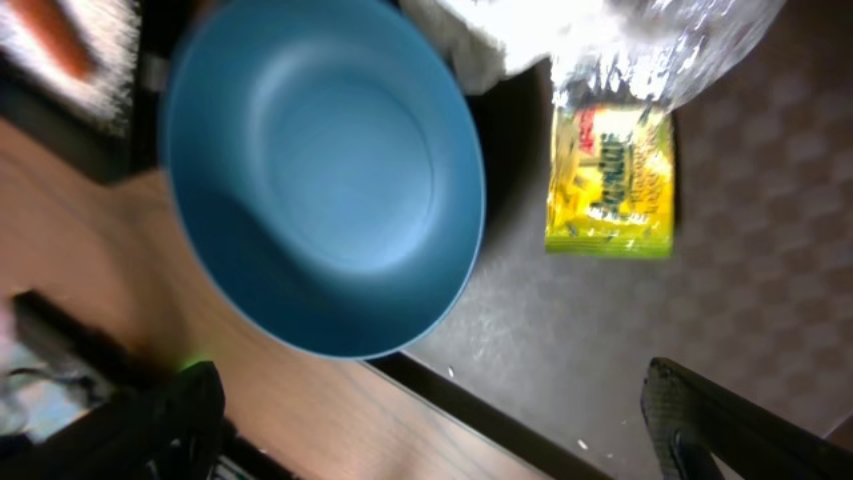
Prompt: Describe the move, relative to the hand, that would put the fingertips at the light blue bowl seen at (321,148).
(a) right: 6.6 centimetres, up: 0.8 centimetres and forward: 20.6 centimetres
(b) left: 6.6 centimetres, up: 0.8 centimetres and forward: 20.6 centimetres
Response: b

